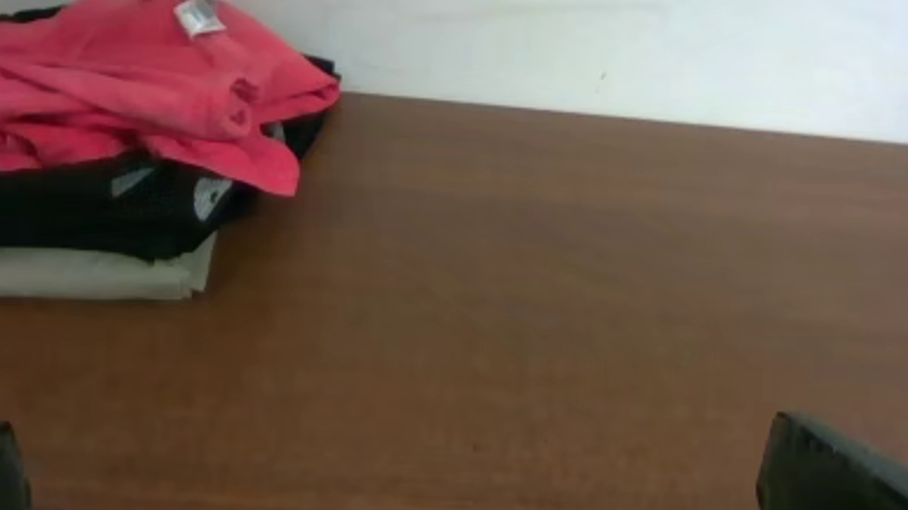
Input: how much to nudge the hand left or right for the red garment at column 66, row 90
[m]
Output: left: 0.175 m
Input: Would the hand remain short of the red garment following a 0.2 m forward move along its axis? Answer yes or no.
Output: yes
